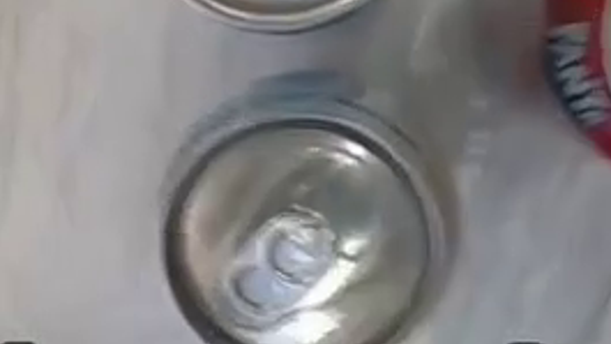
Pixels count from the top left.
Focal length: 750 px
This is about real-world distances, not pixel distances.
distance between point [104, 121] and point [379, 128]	155mm.
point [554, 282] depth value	270mm.
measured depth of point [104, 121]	269mm.
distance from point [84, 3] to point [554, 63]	171mm.
